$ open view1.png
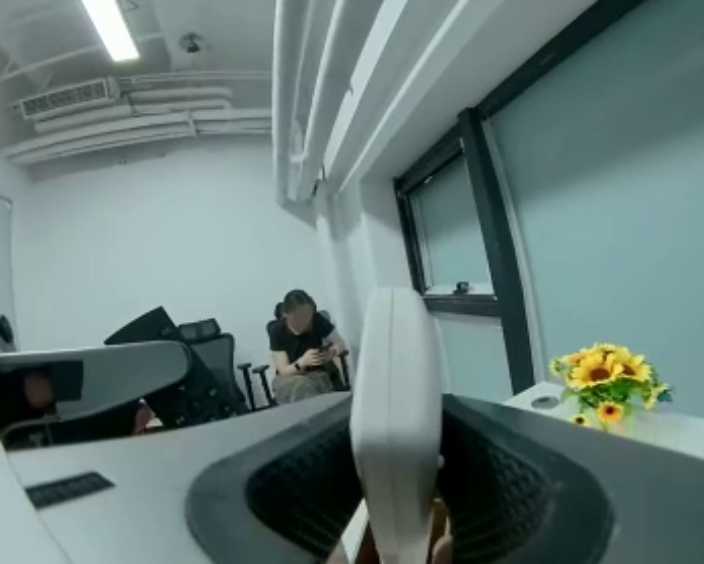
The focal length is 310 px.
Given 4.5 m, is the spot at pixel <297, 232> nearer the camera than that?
yes
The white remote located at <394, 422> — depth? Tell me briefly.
Close to 0.08 m.
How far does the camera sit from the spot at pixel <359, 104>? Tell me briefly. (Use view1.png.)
About 1.43 m.
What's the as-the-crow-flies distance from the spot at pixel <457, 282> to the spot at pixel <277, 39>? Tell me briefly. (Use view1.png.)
Best guess: 1.43 m.
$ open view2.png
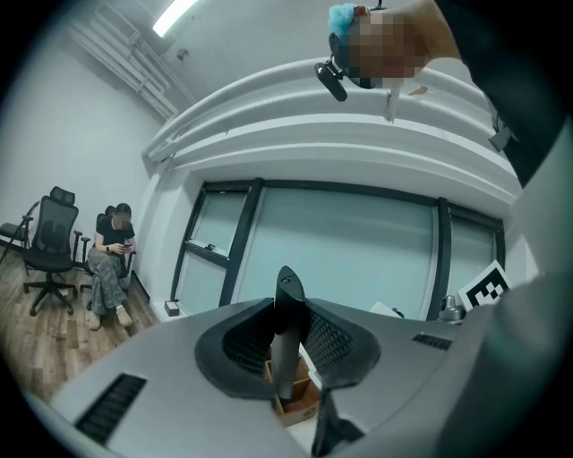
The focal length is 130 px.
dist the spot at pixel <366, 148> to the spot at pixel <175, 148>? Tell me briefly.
About 2.01 m apart.
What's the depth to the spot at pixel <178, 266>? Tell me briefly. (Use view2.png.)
Around 1.45 m.
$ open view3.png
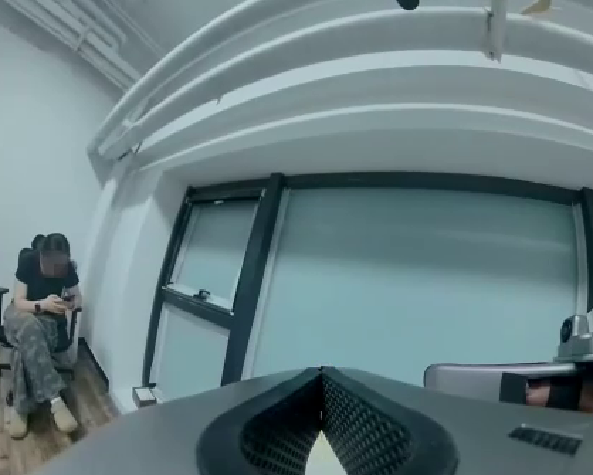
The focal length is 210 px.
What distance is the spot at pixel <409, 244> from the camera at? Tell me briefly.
I'd say 0.89 m.
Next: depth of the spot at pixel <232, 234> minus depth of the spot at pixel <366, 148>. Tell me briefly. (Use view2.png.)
by 0.60 m
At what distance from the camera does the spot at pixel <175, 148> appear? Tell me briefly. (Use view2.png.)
1.23 m.
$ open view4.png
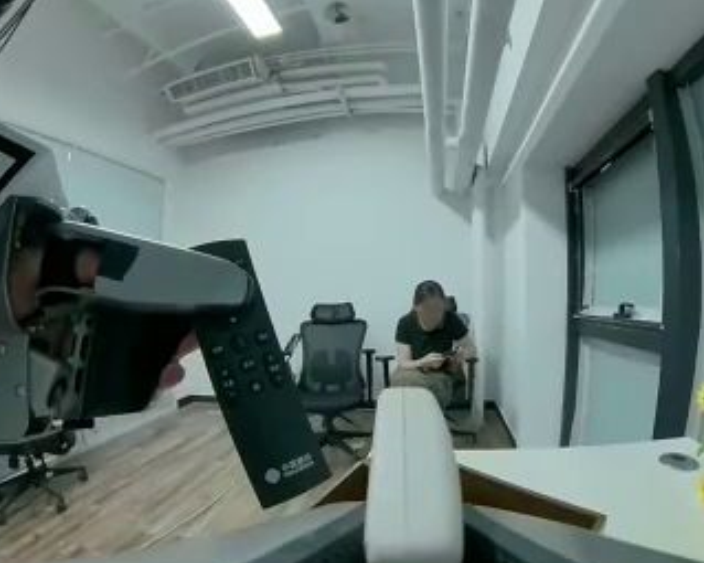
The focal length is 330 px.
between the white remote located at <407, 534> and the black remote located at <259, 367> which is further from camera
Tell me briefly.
It's the black remote.
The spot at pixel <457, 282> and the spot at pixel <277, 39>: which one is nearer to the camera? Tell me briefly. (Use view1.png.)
Pretty sure it's the spot at pixel <277, 39>.
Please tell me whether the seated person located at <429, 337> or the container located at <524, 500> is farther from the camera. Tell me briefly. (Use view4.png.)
The seated person is deeper.
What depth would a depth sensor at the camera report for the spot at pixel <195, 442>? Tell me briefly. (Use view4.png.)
I'd estimate 2.39 m.
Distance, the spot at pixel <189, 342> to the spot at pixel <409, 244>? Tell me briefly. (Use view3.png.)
I get 1.53 m.
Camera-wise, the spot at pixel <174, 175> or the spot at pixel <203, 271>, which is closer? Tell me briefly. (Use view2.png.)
That would be the spot at pixel <203, 271>.
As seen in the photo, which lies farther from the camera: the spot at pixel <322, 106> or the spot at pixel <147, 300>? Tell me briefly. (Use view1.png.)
The spot at pixel <147, 300> is farther.
